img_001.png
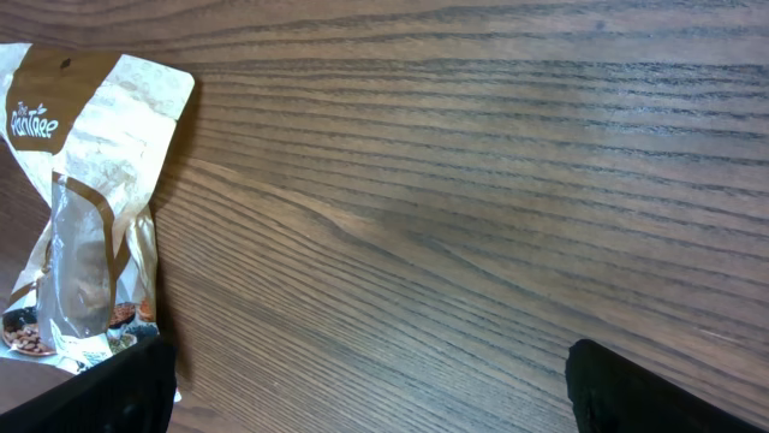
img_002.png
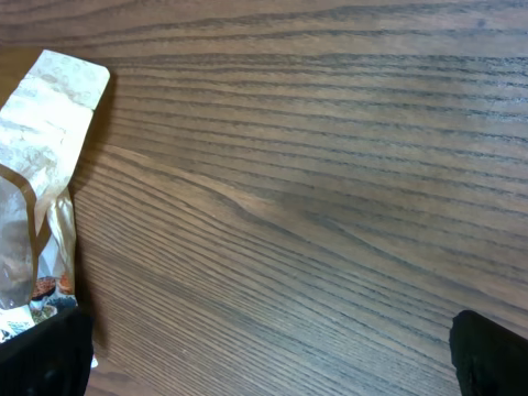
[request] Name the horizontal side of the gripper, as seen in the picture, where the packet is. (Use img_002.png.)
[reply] left
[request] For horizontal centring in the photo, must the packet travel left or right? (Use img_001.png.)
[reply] right
